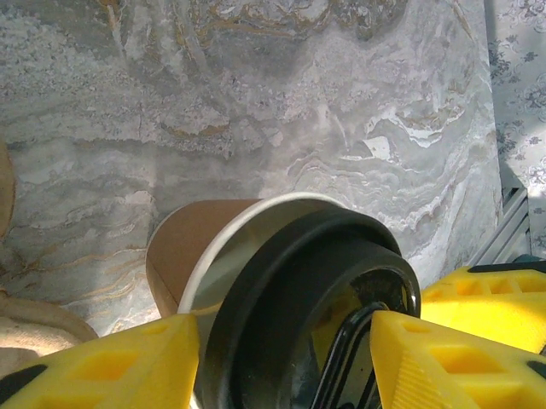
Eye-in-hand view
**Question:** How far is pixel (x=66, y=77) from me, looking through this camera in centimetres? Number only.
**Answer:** 14.6

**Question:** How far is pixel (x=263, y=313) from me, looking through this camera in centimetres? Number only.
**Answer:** 9.0

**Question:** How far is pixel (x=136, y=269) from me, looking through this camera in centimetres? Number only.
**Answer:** 17.4

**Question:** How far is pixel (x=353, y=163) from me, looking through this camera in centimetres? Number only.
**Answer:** 26.6

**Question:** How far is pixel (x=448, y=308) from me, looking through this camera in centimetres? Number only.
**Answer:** 14.0

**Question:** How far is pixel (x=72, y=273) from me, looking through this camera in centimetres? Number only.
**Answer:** 15.6

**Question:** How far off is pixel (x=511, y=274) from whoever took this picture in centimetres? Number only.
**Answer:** 14.4

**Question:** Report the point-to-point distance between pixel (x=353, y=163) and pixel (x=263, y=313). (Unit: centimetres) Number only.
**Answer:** 19.7

